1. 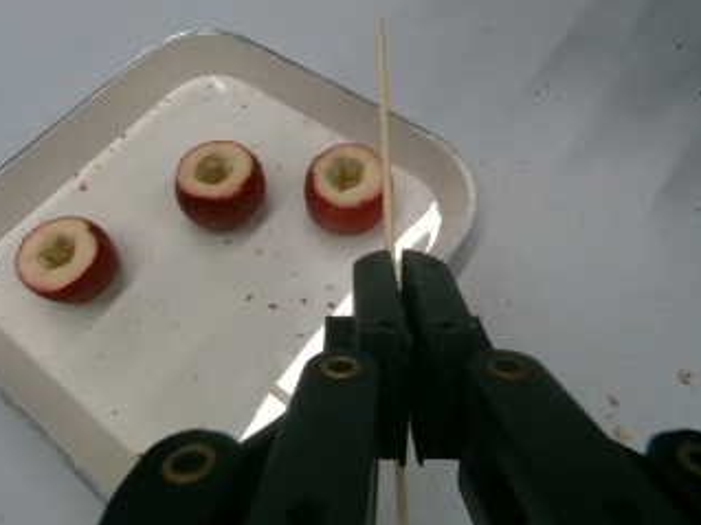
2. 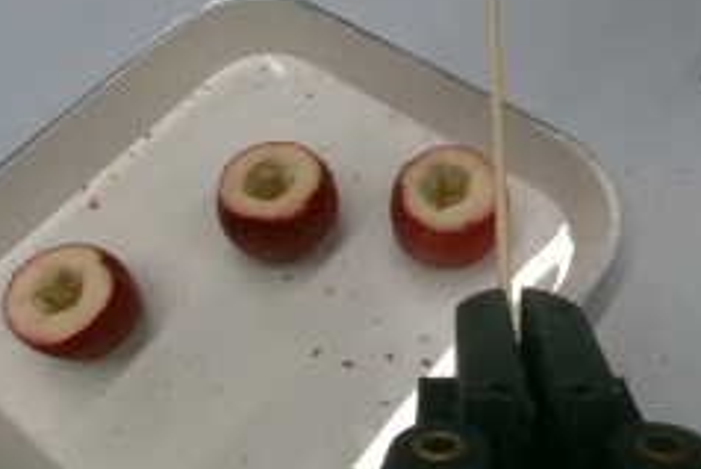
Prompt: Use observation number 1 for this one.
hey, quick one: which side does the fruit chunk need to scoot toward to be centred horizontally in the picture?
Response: Right

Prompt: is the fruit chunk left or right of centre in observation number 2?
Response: Left

